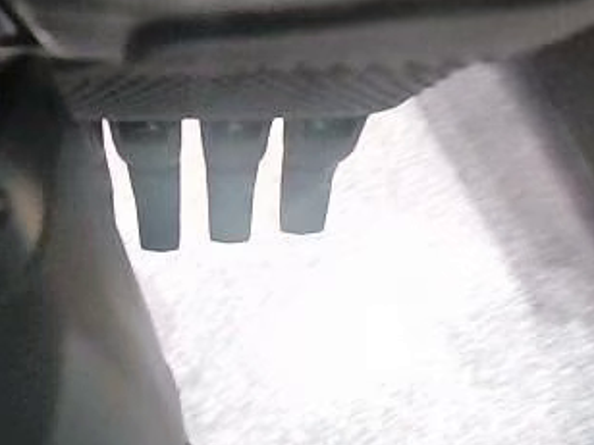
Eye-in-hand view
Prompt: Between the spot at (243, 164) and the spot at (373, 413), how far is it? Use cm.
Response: 54.4 centimetres.

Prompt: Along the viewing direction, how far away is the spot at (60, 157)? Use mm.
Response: 59 millimetres.

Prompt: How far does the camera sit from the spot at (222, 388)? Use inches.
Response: 22.3 inches.

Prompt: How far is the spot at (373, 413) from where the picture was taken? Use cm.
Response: 60.6 centimetres.

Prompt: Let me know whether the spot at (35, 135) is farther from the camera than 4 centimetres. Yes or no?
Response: Yes.

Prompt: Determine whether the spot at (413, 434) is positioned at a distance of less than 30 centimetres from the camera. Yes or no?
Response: No.

